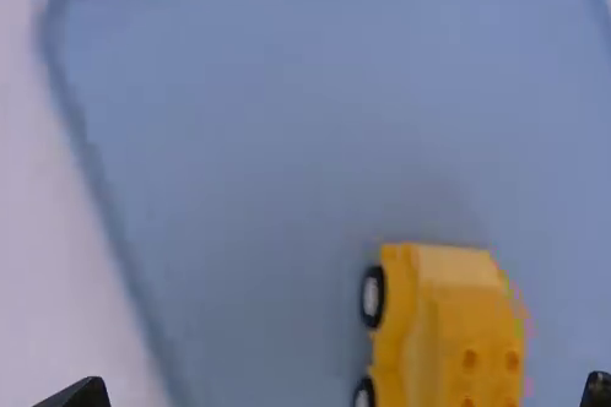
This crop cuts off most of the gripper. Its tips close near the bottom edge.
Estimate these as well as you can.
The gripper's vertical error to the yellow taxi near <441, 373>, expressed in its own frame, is 5 cm down.
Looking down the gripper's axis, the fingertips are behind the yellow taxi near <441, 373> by 6 cm.
